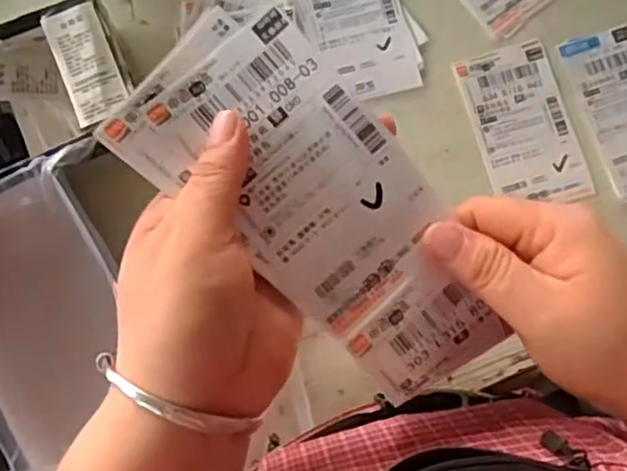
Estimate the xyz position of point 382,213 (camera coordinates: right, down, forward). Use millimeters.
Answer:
(30, -10, 286)

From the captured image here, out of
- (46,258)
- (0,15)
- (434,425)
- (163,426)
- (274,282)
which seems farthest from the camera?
(0,15)

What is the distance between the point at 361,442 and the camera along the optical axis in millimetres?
322

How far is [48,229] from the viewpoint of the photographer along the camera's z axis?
1.604 feet

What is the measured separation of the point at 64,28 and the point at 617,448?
0.44 m

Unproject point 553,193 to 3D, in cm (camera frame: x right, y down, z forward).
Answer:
(19.1, -3.3, 52.6)

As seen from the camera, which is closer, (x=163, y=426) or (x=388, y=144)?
(x=163, y=426)

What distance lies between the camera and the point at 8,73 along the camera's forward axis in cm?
49.6

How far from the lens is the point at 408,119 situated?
534 mm

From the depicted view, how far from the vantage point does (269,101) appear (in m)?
0.28

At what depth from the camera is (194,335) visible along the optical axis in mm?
242

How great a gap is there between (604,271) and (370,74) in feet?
1.03

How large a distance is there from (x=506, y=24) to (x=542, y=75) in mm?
53

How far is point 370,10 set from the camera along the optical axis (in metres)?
0.55

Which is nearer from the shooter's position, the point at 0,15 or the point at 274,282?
the point at 274,282

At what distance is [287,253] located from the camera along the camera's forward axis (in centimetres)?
28.2

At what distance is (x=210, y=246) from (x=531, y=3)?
42.4cm

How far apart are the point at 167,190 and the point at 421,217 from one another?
0.11 metres

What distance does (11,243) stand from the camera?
48.3 cm

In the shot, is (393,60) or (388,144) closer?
(388,144)

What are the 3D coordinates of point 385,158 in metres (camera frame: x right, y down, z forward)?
(0.031, -0.033, 0.286)

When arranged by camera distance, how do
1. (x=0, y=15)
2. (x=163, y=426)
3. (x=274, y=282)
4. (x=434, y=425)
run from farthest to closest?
(x=0, y=15), (x=434, y=425), (x=274, y=282), (x=163, y=426)

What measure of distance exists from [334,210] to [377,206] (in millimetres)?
19
